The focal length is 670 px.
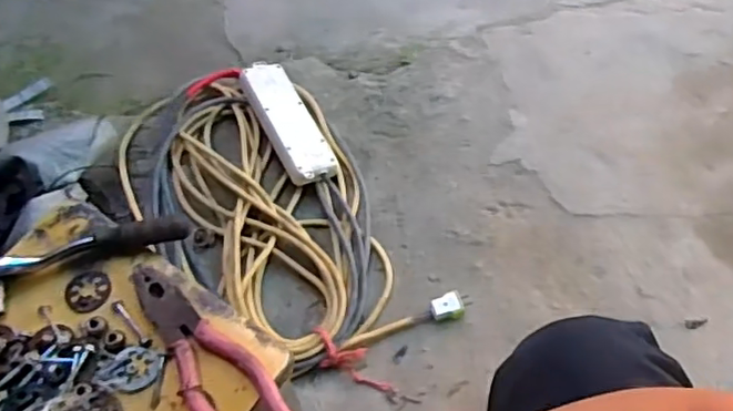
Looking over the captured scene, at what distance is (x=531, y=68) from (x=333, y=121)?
0.365 m

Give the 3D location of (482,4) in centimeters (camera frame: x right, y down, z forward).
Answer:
(22.6, -39.0, 127.1)

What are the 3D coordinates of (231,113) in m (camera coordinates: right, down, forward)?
(-0.221, -0.153, 1.132)

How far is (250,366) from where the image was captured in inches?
18.59

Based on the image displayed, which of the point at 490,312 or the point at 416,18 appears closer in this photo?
the point at 490,312

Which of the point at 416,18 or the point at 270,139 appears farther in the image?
the point at 416,18

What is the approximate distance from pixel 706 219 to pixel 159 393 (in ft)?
2.771

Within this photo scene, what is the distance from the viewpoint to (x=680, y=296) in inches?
36.67

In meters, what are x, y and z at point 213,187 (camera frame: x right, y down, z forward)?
(-0.236, -0.029, 1.079)

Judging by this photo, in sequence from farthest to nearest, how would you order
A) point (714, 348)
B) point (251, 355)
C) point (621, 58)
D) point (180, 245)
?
point (621, 58), point (180, 245), point (714, 348), point (251, 355)

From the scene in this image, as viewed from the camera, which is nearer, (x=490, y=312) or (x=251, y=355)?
(x=251, y=355)

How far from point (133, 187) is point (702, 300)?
0.857 m

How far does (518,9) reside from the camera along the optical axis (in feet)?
4.074

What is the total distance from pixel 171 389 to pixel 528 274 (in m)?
0.629

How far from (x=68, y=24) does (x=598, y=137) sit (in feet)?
3.271

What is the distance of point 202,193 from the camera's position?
1.072 metres

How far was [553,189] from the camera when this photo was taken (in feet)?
3.482

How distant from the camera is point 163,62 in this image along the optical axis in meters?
1.315

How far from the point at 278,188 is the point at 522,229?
0.389 metres

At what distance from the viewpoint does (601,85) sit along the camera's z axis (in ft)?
3.714

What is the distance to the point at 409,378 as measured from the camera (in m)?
0.936

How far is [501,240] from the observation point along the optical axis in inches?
39.96

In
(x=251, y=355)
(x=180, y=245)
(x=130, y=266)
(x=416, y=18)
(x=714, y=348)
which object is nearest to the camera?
(x=251, y=355)
